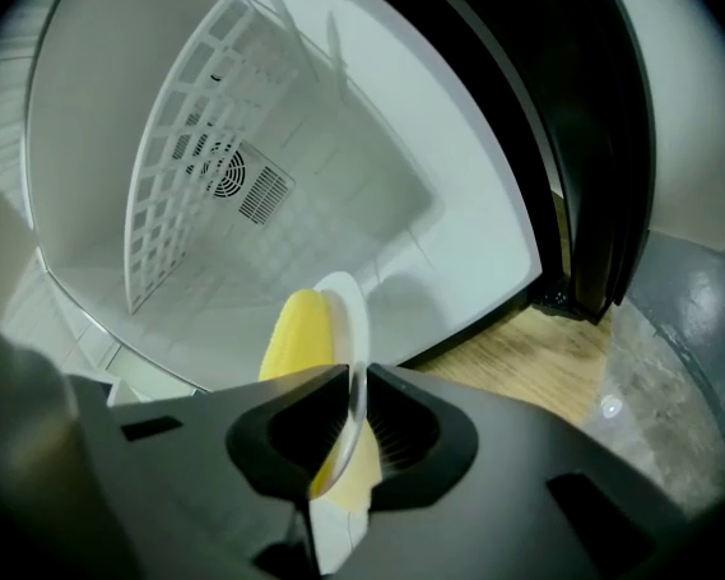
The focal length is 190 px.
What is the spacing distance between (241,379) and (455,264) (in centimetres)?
32.8

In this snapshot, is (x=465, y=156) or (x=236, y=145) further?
(x=236, y=145)

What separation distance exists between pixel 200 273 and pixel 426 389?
0.40 meters

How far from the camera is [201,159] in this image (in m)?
0.15

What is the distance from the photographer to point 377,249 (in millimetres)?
286

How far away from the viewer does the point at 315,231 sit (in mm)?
301

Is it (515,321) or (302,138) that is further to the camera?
(302,138)

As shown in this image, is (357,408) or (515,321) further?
(515,321)

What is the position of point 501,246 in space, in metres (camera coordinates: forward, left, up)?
(0.122, -0.103, 0.031)

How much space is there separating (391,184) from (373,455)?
0.34 m

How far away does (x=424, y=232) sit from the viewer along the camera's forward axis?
219 millimetres

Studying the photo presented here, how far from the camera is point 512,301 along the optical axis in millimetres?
128

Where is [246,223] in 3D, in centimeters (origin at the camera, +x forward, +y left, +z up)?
(28.2, 19.4, 10.9)

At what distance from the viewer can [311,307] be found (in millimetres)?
145

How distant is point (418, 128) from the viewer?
0.10 meters

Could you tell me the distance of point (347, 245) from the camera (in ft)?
1.05

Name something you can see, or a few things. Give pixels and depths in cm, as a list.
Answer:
- round fan vent (231,171): 21.5 cm
- wooden board (529,362): 12.3 cm
- corn (294,334): 13.5 cm

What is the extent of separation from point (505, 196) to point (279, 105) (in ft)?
0.92
